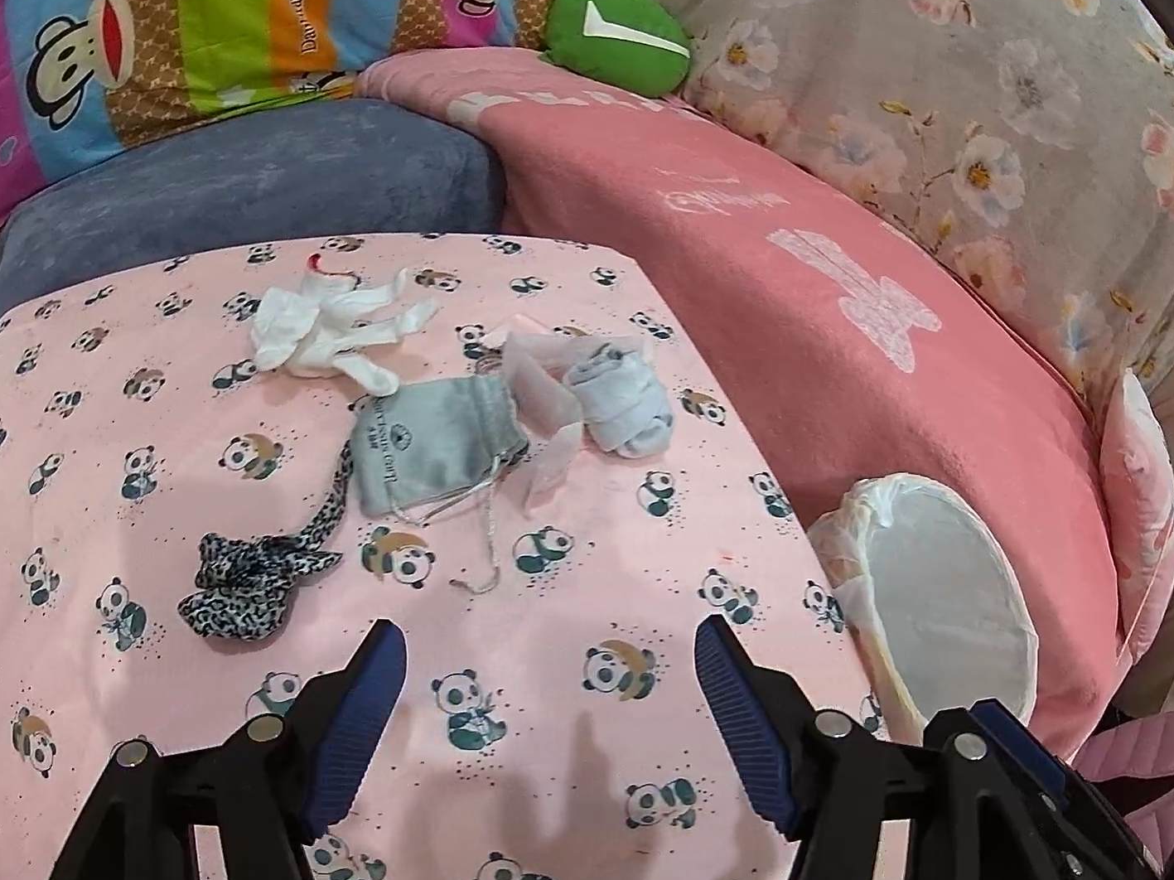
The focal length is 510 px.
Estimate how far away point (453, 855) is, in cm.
16.2
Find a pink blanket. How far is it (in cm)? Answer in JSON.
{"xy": [851, 354], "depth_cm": 39.8}
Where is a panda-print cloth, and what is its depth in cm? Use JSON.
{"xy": [551, 844], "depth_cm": 17.3}
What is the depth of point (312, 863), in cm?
14.5
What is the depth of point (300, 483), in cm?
23.8
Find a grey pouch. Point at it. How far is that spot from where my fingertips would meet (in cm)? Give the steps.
Where the fingertips would meet: pixel (551, 625), depth: about 13.1 cm
Grey pouch: pixel (437, 440), depth: about 26.6 cm
Ahead = object depth - fingertip depth = 26.6 - 13.1 = 13.5 cm
Right of the fingertips: about -6.1 cm
Down from the fingertips: about -6.2 cm
Distance = sqrt(ahead^2 + right^2 + down^2) = sqrt(13.5^2 + (-6.1)^2 + (-6.2)^2) = 16.1 cm
